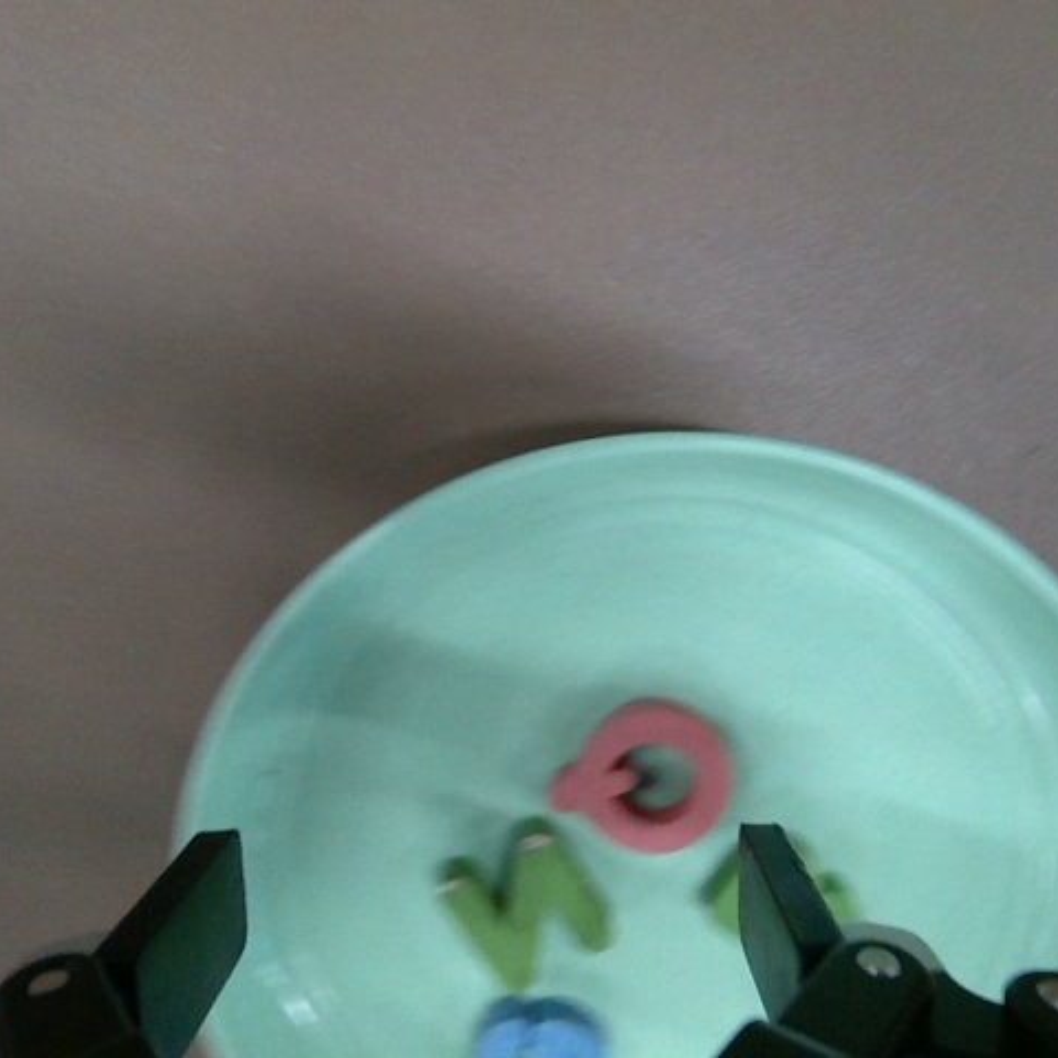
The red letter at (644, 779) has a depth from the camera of 18.5cm.
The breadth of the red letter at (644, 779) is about 3.3cm.
